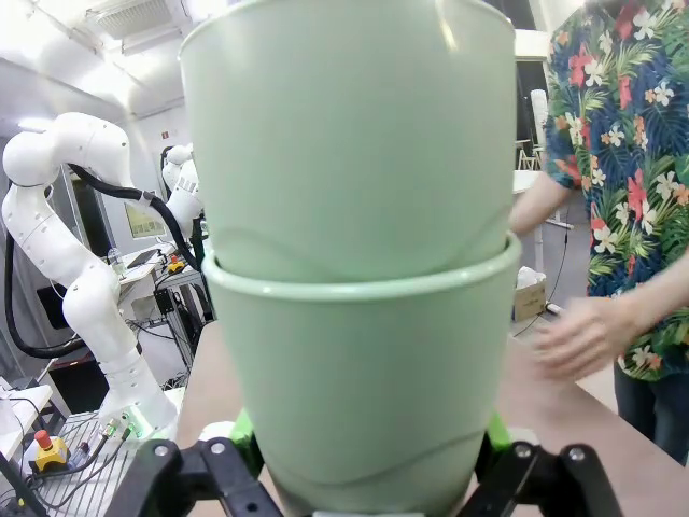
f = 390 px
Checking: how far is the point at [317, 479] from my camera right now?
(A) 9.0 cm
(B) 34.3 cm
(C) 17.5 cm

A

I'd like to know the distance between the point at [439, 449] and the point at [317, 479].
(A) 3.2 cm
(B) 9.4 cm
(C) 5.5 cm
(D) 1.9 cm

A

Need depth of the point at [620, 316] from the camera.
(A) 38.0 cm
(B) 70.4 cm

A

